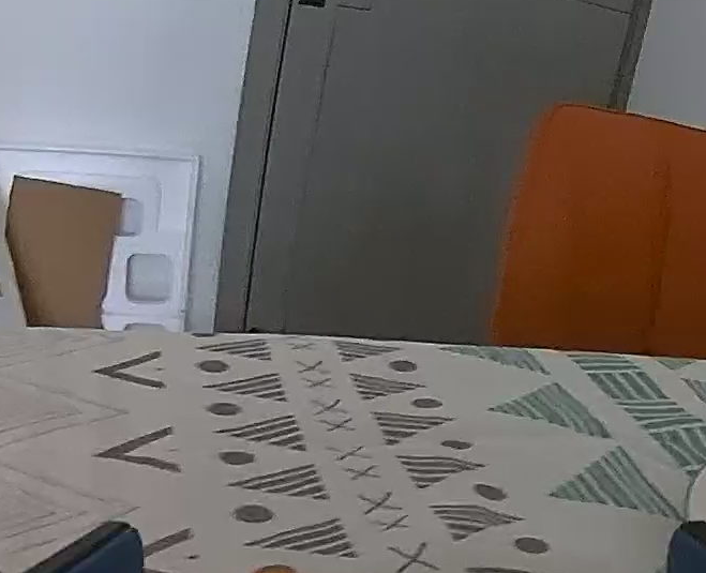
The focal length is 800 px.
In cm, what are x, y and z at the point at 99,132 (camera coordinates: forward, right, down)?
(161.4, -54.0, -33.0)

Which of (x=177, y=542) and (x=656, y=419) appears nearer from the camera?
(x=177, y=542)

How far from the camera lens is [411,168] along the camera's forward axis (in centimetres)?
177.4

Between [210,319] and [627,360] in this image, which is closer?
[627,360]

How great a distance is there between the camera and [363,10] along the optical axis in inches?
63.70

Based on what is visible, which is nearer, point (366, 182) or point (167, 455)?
point (167, 455)

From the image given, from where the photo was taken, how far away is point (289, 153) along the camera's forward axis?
1.709 metres

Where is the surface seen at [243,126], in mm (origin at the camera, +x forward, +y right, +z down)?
(1666, -234, -340)

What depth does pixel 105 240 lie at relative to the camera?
1.648 meters

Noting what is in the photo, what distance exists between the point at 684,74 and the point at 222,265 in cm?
110.3

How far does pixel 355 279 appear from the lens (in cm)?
184.3

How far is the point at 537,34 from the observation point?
67.32 inches

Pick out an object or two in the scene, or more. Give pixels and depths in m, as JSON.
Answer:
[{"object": "worktop", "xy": [311, 418], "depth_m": 0.456}, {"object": "orange chair", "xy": [664, 246], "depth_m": 0.882}]

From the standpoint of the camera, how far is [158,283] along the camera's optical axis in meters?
1.732

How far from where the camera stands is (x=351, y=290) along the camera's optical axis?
1.853 metres

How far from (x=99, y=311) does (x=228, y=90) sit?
1.801 feet

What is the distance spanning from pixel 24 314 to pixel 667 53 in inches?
59.19

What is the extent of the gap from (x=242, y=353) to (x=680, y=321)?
1.941 feet
